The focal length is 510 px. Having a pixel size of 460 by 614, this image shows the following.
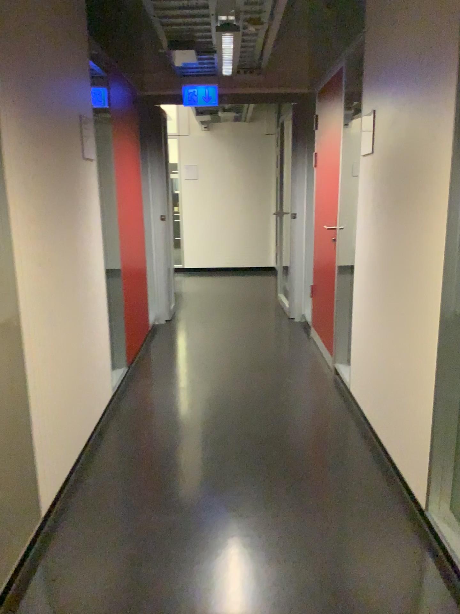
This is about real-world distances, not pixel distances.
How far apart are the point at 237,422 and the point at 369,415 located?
75cm

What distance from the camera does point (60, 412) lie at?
222 cm

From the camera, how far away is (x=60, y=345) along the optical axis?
225 centimetres

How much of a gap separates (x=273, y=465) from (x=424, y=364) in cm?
97

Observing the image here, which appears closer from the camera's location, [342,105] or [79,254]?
[79,254]

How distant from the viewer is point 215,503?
2.19 meters

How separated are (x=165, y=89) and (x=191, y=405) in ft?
10.0

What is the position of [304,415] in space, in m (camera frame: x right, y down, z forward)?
(0.45, 0.68, 3.04)

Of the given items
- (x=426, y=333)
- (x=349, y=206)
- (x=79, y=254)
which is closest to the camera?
(x=426, y=333)

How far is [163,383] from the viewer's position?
3602mm

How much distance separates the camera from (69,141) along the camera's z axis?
242 cm

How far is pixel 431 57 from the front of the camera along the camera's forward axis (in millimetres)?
1808

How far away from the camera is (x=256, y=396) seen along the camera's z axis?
3.37 meters

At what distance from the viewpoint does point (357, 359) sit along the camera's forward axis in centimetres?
284

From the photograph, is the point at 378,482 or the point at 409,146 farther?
the point at 378,482

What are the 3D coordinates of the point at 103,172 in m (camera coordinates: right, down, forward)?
(-0.79, -0.80, 3.20)

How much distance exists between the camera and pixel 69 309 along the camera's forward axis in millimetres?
2406

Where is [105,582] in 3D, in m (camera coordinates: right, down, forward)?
(-0.43, 0.98, 1.77)

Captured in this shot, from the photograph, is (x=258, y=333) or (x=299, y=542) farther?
(x=258, y=333)

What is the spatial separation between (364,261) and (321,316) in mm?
1060

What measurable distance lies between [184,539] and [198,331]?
2.98 m

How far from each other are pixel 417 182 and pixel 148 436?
6.16 feet

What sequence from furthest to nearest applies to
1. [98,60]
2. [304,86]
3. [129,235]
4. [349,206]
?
[304,86], [129,235], [349,206], [98,60]
